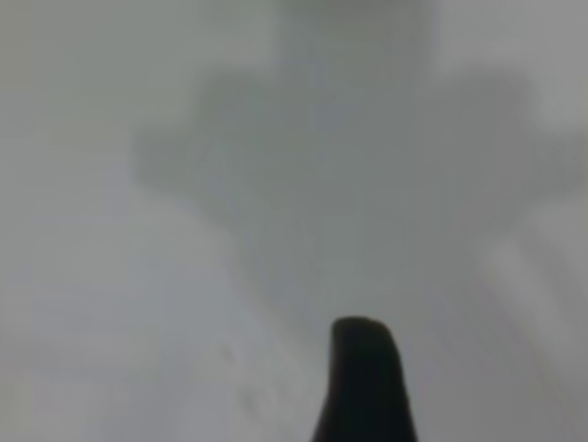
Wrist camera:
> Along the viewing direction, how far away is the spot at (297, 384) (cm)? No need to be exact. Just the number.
38
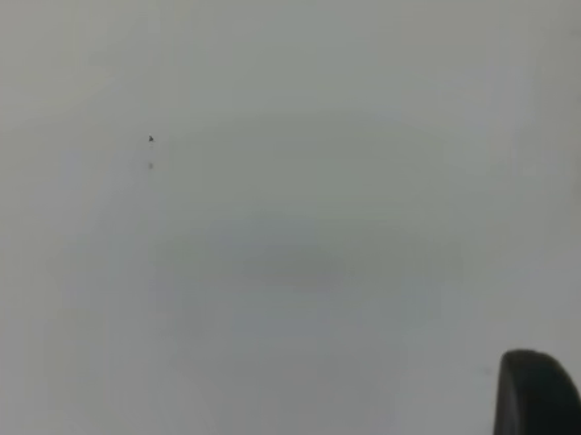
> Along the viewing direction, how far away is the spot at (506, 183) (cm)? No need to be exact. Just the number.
53
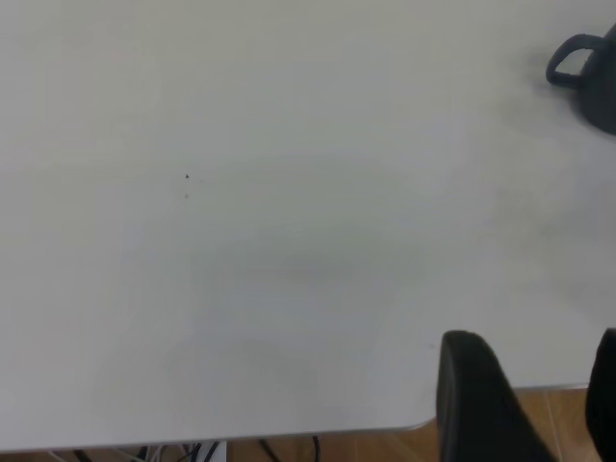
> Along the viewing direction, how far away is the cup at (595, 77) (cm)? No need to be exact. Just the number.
54
